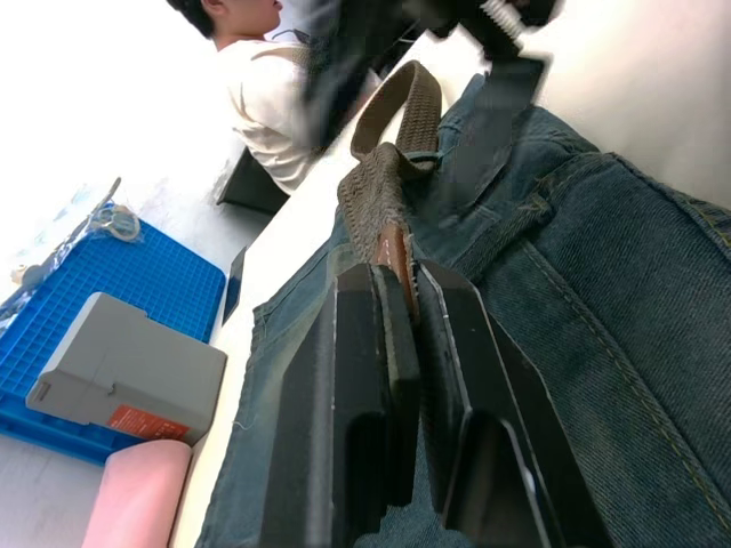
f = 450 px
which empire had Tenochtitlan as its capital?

the Aztec Empire

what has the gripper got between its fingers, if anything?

a woven belt's brown leather end

How far would I have to move to get from the person seen at 257,67 to the spot at pixel 570,322 in a straight line? Measure in metres.

0.918 meters

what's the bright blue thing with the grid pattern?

It's a plastic basket or tray.

Quick one: depth of the spot at pixel 652,502? Measure in metres.

0.119 meters

How far back from the spot at pixel 570,322 is the person seen at 257,67 along the optical axis? Measure in metres.

0.748 meters

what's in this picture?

A black gripper reaches over some blue denim on a pale table, with a blue basket, a grey box and a seated person in the background.

